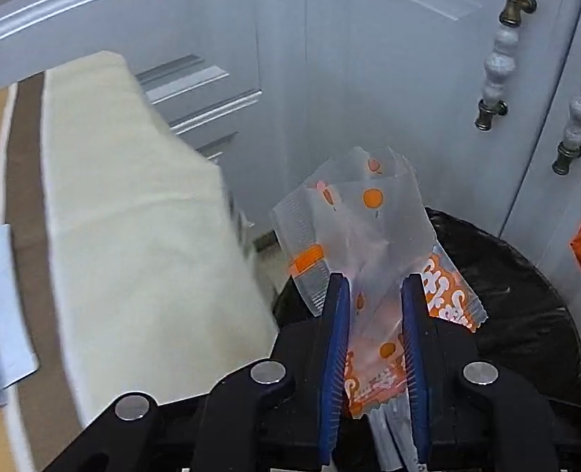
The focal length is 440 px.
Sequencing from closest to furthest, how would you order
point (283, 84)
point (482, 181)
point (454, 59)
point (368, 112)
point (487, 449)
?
1. point (487, 449)
2. point (454, 59)
3. point (482, 181)
4. point (368, 112)
5. point (283, 84)

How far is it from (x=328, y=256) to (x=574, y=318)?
0.360 m

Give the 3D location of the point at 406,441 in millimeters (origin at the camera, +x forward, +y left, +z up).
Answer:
(359, -95, -188)

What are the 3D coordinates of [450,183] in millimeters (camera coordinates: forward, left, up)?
(425, -161, 52)

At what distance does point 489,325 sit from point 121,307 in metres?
0.341

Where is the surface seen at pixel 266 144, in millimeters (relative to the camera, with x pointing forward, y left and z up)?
(717, 41, 148)

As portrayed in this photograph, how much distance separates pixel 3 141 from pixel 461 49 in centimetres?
37.0

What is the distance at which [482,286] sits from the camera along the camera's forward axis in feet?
1.362

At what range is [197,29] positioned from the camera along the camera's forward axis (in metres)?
0.513

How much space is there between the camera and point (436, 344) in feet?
0.286

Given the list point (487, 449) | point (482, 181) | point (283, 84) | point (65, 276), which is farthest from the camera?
point (283, 84)

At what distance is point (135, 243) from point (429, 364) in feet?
0.517

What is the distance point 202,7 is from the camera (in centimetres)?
49.4

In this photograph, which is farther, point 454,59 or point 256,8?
point 256,8

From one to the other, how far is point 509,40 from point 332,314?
9.99 inches

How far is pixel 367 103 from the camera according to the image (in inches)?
19.19

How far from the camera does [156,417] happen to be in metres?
0.075

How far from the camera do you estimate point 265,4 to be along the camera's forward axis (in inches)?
21.12

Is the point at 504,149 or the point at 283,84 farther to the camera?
the point at 283,84

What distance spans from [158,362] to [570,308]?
1.229ft

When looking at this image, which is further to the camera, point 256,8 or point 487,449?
point 256,8

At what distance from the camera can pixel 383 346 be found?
0.128 meters

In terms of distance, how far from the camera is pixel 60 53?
1.406 ft
